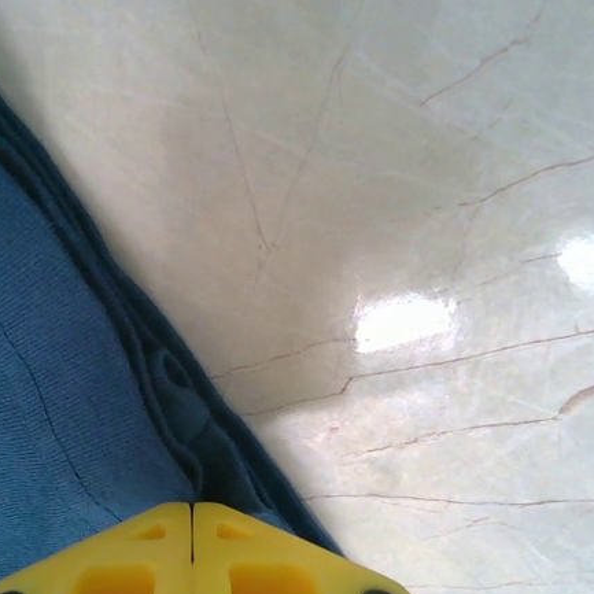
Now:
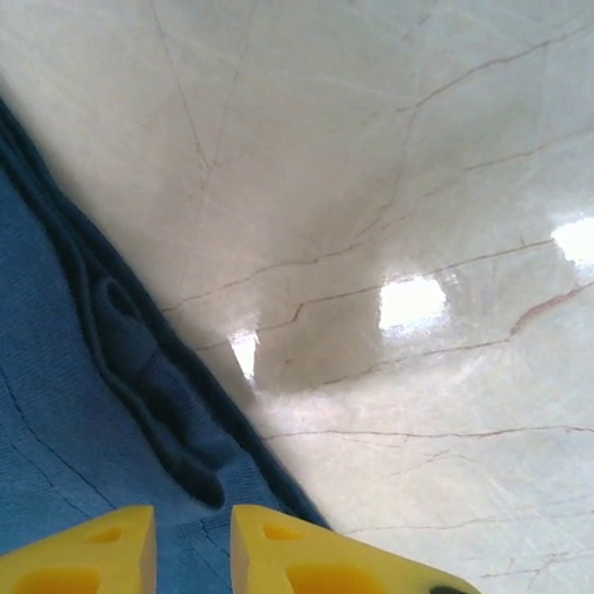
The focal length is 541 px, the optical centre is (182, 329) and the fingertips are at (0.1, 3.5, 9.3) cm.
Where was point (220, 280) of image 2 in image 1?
[271, 352]
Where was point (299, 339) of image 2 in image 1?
[346, 409]
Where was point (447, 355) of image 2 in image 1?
[494, 430]
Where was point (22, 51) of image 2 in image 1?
[88, 134]
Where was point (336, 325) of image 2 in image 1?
[384, 398]
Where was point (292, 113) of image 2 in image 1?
[356, 202]
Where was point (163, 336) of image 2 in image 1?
[212, 403]
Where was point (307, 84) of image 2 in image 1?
[373, 177]
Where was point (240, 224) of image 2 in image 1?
[295, 302]
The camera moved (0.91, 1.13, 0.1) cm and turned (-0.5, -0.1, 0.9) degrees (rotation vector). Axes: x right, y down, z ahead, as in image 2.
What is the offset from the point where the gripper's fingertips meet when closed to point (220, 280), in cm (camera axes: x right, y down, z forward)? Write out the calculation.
Same point in image 1: (271, 352)
Lens distortion: small
With the camera's turn undone = (271, 352) rotated by (0.5, 0.1, -0.9) degrees = (272, 346)
Shift in y = 346 - 280 = 66 px
Pixels from centre = 346 - 329 = 17 px
Depth = (focal length · move down - pixels from centre · move ahead) / shift = (541 · 1.13 - 17 · 0.1) / 66 = (611.33 - 1.7) / 66 = 609.63 / 66 = 9.2 cm
Right of the camera = (x - centre x) · depth / focal length = (220 - 182) · 9.2 / 541 = 0.6 cm
Down from the camera = (y - centre y) · depth / focal length = (280 - 329) · 9.2 / 541 = -0.8 cm
From the fingertips = (right, down, depth) - fingertips = (0.6, -0.8, 9.2) - (0.1, 3.5, 9.3) = (0.5, -4.3, -0.1) cm
Would the fingertips close on that exact spot? no
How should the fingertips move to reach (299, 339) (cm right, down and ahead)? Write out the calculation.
Same point in image 1: (346, 409)
Lens distortion: small
With the camera's turn undone = (346, 409) rotated by (0.5, 0.1, -0.9) degrees = (348, 402)
Shift in y = 402 - 339 = 63 px
Pixels from centre = 402 - 329 = 73 px
Depth = (focal length · move down - pixels from centre · move ahead) / shift = (541 · 1.13 - 73 · 0.1) / 63 = (611.33 - 7.3) / 63 = 604.03 / 63 = 9.6 cm
Right of the camera = (x - centre x) · depth / focal length = (299 - 182) · 9.6 / 541 = 2.1 cm
Down from the camera = (y - centre y) · depth / focal length = (339 - 329) · 9.6 / 541 = 0.2 cm
From the fingertips = (right, down, depth) - fingertips = (2.1, 0.2, 9.6) - (0.1, 3.5, 9.3) = (2.0, -3.3, 0.3) cm
Would the fingertips close on that exact spot? no
